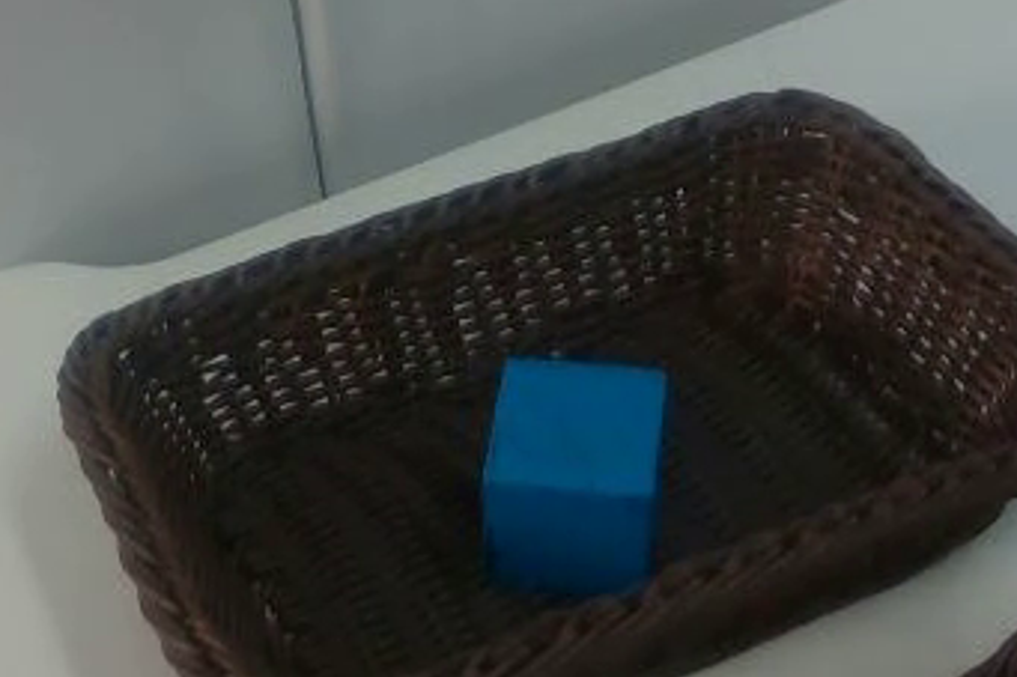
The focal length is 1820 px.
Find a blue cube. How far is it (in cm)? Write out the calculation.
Position in the image: (571, 487)
Opposite edges: (561, 591), (580, 362)
Apparent size = sqrt((580 - 561)**2 + (591 - 362)**2) = 230 px
Real size ~ 6.9 cm
Depth = focal length * real size / apparent size = 1820 * 6.9 / 230 = 54.6 cm
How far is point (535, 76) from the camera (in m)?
0.782
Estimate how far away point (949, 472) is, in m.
0.514
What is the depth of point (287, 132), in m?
0.735
